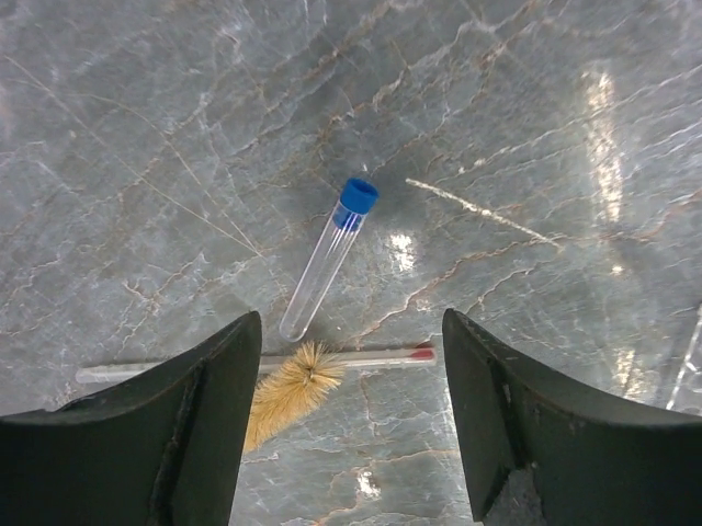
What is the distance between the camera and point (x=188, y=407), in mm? 83 mm
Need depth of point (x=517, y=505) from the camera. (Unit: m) 0.081 m
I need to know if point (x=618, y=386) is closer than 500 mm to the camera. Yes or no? yes
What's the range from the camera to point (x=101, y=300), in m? 0.223 m
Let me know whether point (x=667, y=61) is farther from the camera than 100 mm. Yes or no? yes
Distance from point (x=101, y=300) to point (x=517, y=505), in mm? 218 mm
